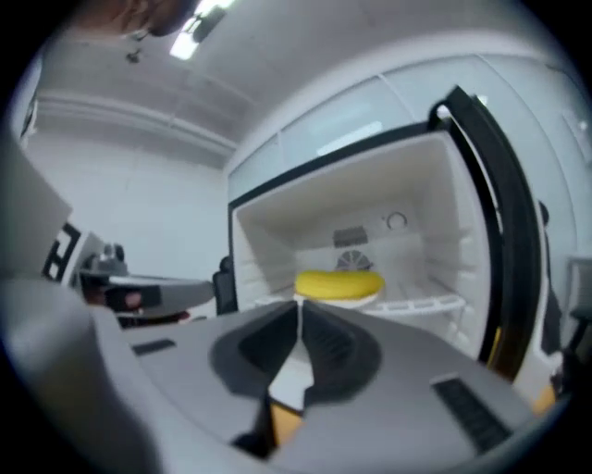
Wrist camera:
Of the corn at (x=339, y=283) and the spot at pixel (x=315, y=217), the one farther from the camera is the spot at pixel (x=315, y=217).
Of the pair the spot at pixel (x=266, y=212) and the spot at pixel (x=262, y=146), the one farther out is the spot at pixel (x=262, y=146).
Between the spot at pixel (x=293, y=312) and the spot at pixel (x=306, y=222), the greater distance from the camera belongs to the spot at pixel (x=306, y=222).
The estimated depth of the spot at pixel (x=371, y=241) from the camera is 30.6 centimetres.
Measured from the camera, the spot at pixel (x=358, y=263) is 31.8 centimetres away.
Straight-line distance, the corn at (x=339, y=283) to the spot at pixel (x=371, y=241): 16.4 centimetres.
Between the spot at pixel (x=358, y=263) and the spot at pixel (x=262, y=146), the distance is 156.9 centimetres.
